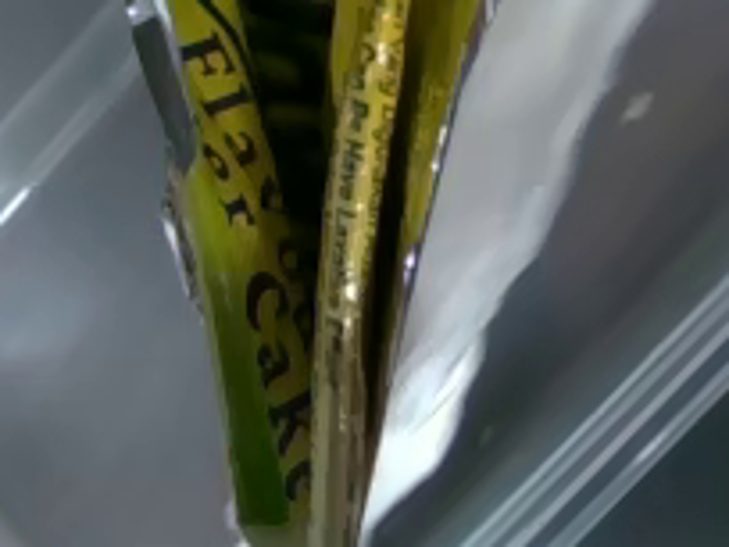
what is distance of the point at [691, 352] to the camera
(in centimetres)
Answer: The point at [691, 352] sits 24.4 cm from the camera.
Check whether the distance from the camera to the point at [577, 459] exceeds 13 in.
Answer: No.
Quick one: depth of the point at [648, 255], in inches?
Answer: Along the camera's viewing axis, the point at [648, 255] is 9.7 in out.
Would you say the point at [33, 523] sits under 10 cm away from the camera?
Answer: No.
